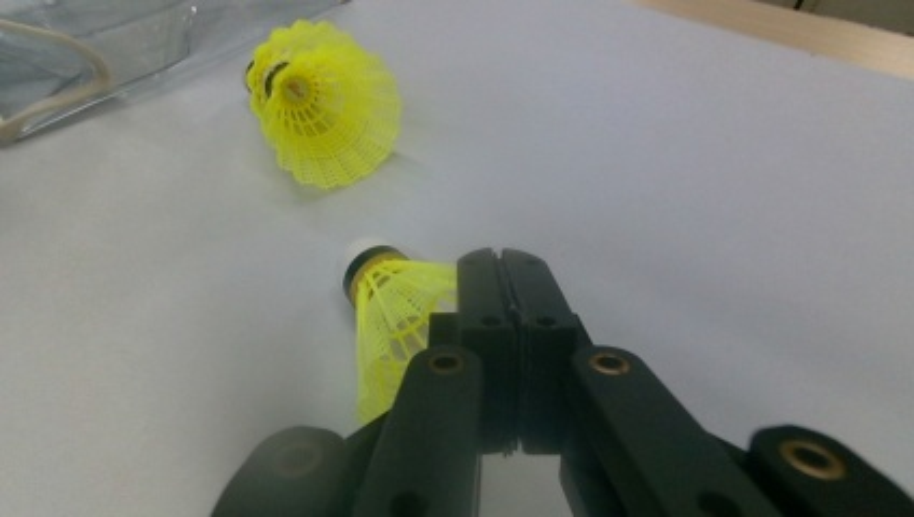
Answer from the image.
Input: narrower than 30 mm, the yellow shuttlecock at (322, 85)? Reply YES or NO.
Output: NO
